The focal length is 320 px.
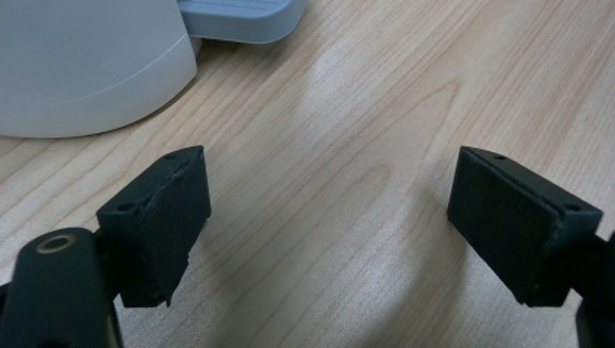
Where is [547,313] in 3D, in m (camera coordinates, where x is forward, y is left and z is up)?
(0.091, -0.070, -0.041)

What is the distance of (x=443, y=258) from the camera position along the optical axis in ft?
0.32

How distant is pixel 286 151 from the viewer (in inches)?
4.48

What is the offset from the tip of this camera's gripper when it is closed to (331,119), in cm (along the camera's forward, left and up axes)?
(1.2, -0.4, 1.6)

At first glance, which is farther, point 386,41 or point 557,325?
point 386,41

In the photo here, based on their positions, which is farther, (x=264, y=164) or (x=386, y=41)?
(x=386, y=41)

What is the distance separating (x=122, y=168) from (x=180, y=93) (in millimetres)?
36

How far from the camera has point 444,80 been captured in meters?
0.13

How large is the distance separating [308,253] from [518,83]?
11.0 centimetres

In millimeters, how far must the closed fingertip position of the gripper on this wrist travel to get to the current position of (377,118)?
30

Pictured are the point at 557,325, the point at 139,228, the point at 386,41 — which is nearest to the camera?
the point at 139,228

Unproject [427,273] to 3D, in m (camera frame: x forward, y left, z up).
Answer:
(0.097, -0.037, -0.031)

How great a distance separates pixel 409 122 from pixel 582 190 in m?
0.06

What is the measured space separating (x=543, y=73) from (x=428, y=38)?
0.160 ft

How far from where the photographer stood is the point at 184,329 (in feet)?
0.29

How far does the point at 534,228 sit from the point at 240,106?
0.10m

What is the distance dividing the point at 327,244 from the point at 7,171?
114 millimetres

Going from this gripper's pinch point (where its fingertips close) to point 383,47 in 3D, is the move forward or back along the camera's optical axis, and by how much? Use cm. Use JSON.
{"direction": "forward", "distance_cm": 2.7}

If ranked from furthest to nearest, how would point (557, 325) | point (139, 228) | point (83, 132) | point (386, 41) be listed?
1. point (386, 41)
2. point (83, 132)
3. point (557, 325)
4. point (139, 228)

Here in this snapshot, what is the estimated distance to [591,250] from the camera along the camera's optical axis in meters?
0.06

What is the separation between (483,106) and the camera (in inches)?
4.82

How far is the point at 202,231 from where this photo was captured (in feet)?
0.33

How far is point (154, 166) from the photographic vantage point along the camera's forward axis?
0.265ft

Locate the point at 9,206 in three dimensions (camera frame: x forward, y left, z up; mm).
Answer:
(105, 100, -11)

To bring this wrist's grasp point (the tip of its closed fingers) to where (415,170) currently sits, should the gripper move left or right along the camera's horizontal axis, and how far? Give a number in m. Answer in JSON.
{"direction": "right", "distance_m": 0.033}

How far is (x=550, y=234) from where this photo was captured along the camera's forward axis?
62mm

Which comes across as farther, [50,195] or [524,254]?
[50,195]
